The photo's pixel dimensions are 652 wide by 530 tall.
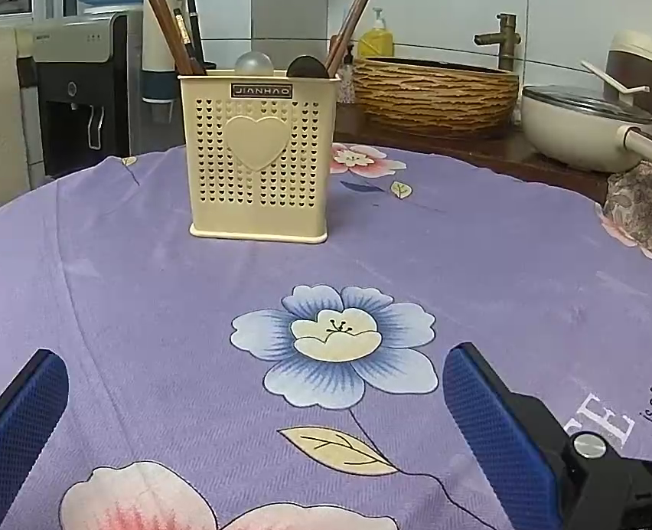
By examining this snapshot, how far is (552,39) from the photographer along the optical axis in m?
1.041

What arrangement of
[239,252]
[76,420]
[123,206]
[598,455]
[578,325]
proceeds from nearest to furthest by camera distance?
[598,455], [76,420], [578,325], [239,252], [123,206]

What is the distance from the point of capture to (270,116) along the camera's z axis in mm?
388

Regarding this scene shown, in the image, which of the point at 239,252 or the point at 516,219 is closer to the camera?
the point at 239,252

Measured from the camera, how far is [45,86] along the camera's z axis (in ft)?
3.068

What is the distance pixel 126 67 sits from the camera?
0.855 m

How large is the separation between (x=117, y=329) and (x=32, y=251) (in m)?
0.164

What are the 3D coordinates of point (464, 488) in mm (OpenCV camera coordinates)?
(69, 107, 200)

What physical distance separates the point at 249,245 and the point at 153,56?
0.646 metres

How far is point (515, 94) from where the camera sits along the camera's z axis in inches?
35.35

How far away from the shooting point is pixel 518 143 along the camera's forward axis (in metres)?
0.924

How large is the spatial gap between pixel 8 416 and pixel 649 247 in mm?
904

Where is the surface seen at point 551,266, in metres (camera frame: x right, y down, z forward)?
(0.213, 0.006, 0.406)

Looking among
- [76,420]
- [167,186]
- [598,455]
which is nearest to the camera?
[598,455]

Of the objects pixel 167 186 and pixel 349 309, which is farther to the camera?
pixel 167 186

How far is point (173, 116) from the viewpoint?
40.52 inches

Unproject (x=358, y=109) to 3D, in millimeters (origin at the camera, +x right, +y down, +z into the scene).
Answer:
(89, -391, 1152)

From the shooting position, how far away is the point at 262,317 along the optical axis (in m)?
0.331

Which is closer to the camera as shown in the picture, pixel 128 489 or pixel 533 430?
pixel 533 430

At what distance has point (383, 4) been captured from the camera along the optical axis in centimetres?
119.2

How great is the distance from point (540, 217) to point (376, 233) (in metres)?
0.208

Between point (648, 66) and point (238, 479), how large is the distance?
1072 millimetres

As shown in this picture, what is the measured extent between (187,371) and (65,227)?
0.269 meters
